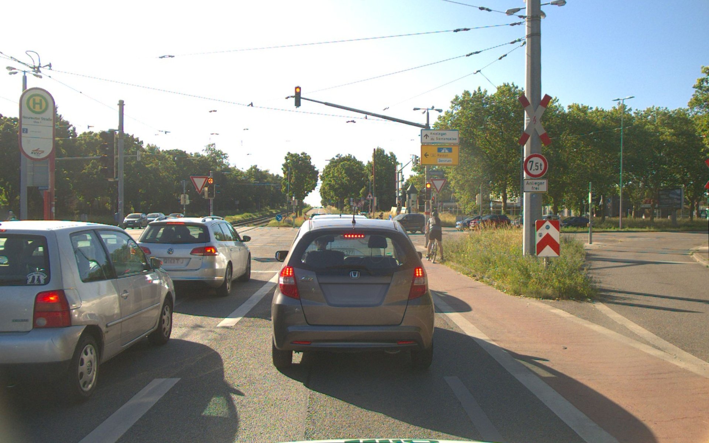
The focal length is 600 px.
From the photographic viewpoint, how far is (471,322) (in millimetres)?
8996

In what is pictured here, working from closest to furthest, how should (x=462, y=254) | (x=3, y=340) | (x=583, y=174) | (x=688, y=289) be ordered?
(x=3, y=340), (x=688, y=289), (x=462, y=254), (x=583, y=174)

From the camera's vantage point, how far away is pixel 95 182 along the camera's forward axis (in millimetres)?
76344

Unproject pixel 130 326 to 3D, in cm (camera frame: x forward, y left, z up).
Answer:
(576, 221, -100)

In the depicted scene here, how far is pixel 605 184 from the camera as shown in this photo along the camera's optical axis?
78185 millimetres

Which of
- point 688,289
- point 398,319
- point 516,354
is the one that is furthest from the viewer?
point 688,289

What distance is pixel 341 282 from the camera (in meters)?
5.74

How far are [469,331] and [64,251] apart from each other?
5389 mm

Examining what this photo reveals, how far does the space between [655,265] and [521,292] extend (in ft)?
33.0

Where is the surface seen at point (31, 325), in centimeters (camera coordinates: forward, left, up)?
(435, 239, -75)

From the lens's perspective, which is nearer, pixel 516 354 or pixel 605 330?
pixel 516 354

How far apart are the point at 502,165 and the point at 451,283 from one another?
6250 cm

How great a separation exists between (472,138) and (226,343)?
71.6m

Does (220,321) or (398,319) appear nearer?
(398,319)

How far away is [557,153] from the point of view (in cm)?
7492

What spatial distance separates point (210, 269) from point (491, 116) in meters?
69.4

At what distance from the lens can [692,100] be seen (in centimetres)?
4826

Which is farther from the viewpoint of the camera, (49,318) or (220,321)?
(220,321)

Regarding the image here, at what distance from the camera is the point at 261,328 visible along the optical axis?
8.24 m

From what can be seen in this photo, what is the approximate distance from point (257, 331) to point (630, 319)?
5.88 metres

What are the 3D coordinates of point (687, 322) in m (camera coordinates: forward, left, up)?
(9.30, -5.11, -1.56)

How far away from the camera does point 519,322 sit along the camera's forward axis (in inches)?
360

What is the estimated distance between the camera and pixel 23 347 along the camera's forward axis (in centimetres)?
450
